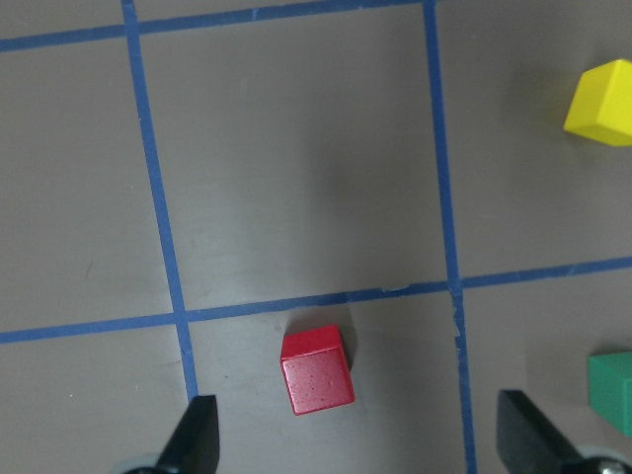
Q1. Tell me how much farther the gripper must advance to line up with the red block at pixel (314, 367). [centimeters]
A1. Measured along the approach axis, the fingertips are short of the red block at pixel (314, 367) by 18.7 centimeters.

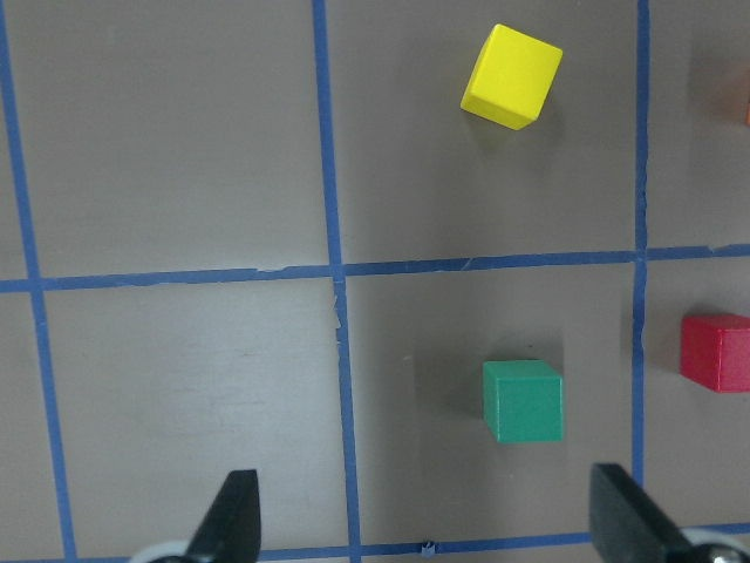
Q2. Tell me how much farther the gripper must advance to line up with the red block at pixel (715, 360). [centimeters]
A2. Measured along the approach axis, the fingertips are short of the red block at pixel (715, 360) by 24.2 centimeters.

